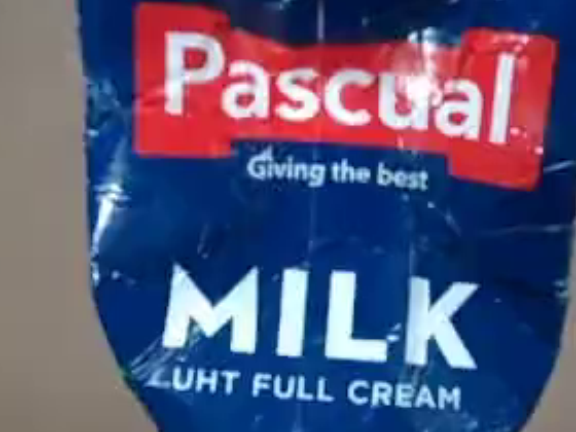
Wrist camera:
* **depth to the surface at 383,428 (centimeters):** 9.4
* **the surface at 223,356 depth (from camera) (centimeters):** 9.6
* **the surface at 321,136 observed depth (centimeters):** 8.8
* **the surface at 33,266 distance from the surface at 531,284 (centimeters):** 42.5
